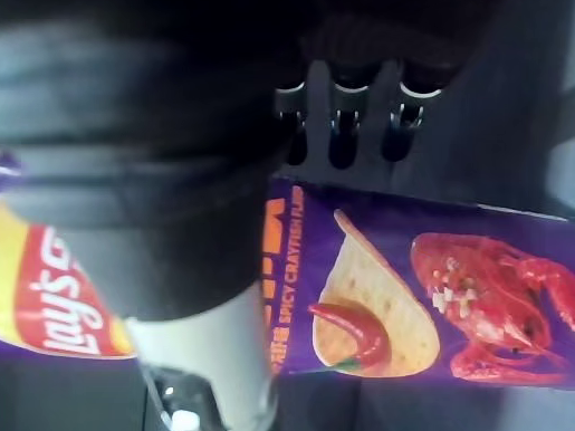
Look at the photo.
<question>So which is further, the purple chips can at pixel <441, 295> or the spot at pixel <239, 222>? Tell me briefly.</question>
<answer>The purple chips can at pixel <441, 295>.</answer>
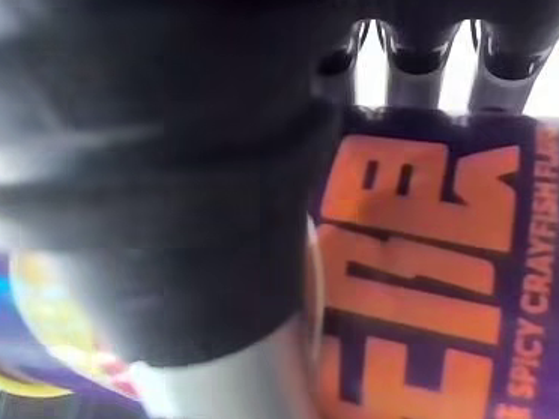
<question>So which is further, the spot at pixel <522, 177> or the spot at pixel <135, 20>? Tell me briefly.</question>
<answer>The spot at pixel <522, 177>.</answer>
